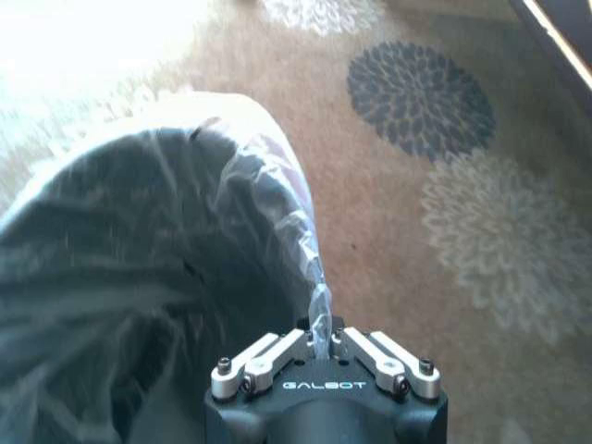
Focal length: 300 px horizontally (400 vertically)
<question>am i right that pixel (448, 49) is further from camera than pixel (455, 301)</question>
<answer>yes</answer>
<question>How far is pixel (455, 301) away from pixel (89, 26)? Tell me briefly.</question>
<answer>Estimated: 0.959 m.</answer>
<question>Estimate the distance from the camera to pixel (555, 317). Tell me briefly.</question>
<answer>Maybe 0.467 m.</answer>
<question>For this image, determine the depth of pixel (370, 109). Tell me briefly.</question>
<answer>Depth: 0.688 m.</answer>
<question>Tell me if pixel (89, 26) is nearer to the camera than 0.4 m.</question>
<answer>no</answer>
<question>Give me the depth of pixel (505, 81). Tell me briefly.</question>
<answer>0.763 m from the camera.</answer>
